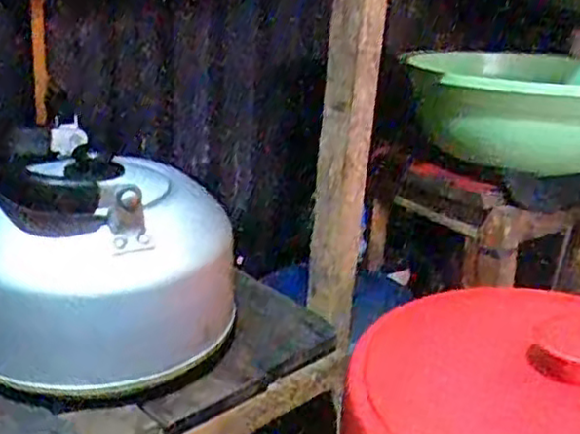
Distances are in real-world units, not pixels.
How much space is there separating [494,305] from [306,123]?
24.9 centimetres

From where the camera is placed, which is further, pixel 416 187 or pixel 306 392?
pixel 416 187

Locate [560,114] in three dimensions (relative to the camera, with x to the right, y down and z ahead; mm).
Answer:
(324, -123, 846)

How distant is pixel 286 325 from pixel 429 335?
137 millimetres

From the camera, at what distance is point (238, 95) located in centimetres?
66.0

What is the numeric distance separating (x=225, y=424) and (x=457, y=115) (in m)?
0.492

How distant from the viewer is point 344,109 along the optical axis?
64.9 cm

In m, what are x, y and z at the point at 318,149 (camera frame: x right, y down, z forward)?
(0.027, -0.065, 0.679)

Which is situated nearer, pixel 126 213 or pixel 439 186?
pixel 126 213

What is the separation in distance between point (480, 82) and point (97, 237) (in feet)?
1.726

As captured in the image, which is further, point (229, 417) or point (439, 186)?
point (439, 186)

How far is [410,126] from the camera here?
91.0 centimetres

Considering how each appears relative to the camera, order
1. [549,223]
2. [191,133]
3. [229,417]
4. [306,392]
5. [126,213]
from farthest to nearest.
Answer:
[549,223]
[191,133]
[306,392]
[229,417]
[126,213]

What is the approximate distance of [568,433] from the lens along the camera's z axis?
0.690 m

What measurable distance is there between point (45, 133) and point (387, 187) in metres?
0.494

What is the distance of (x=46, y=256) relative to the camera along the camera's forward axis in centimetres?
51.4

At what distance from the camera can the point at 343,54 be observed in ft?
2.164

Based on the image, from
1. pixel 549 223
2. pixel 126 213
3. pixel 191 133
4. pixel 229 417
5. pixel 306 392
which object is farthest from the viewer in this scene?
pixel 549 223

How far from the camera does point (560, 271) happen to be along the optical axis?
3.296 ft

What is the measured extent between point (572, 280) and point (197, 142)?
0.606m

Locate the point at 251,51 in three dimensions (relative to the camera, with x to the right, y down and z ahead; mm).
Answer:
(-34, -145, 621)

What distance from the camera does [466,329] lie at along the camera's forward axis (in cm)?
65.0

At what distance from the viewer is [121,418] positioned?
54.0 centimetres
